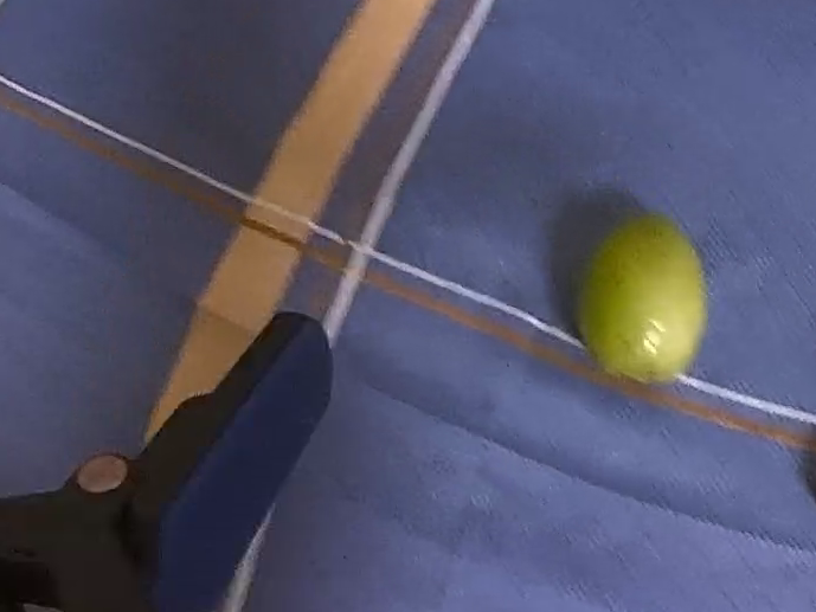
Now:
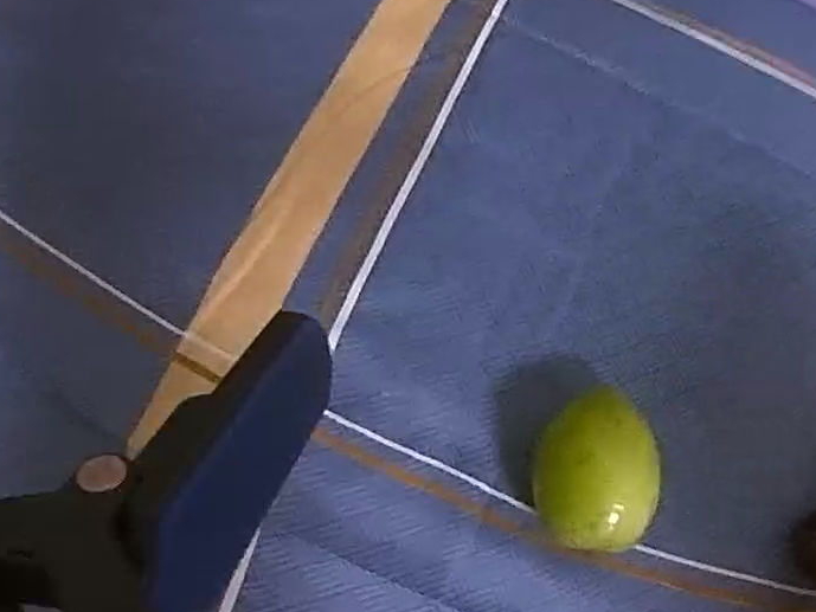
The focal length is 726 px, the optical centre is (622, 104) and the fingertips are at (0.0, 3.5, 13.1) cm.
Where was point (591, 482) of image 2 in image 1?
[626, 303]
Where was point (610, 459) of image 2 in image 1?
[647, 279]
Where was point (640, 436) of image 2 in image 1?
[682, 258]
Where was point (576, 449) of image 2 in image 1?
[612, 270]
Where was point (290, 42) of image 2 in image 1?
out of view
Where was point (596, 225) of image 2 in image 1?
[646, 68]
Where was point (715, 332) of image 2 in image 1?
[775, 164]
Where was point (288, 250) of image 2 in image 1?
[347, 116]
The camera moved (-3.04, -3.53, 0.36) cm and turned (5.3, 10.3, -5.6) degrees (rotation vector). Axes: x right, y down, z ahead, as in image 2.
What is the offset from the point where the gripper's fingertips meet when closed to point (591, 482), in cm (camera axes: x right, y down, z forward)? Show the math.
Same point in image 1: (626, 303)
Lens distortion: significant, but it mostly cancels in the depth
Corrected for the turn = (626, 303) rotated by (-5.3, -10.3, 5.6) degrees = (468, 375)
Shift in x = 468 - 591 = -123 px
Pixels from centre = 468 - 622 = -154 px
Depth = (focal length * move right - pixels from centre * move ahead) / shift = (726 * (-3.04) - (-154) * 0.36) / (-123) = (-2207.04 - (-55.44)) / (-123) = -2151.6 / (-123) = 17.5 cm
Right of the camera ≈ -0.9 cm
Down from the camera ≈ 10.1 cm
Offset = (right, down, depth) - fingertips = (-0.9, 10.1, 17.5) - (0.0, 3.5, 13.1) = (-0.9, 6.6, 4.4) cm
Would the fingertips close on that exact spot? no
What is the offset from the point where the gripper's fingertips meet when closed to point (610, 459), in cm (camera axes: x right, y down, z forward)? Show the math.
Same point in image 1: (647, 279)
Lens distortion: significant, but it mostly cancels in the depth
Corrected for the turn = (647, 279) rotated by (-5.3, -10.3, 5.6) degrees = (493, 350)
Shift in x = 493 - 610 = -117 px
Pixels from centre = 493 - 622 = -129 px
Depth = (focal length * move right - pixels from centre * move ahead) / shift = (726 * (-3.04) - (-129) * 0.36) / (-117) = (-2207.04 - (-46.44)) / (-117) = -2160.6 / (-117) = 18.5 cm
Right of the camera ≈ -0.3 cm
Down from the camera ≈ 9.9 cm
Offset = (right, down, depth) - fingertips = (-0.3, 9.9, 18.5) - (0.0, 3.5, 13.1) = (-0.3, 6.4, 5.4) cm
Would the fingertips close on that exact spot? no
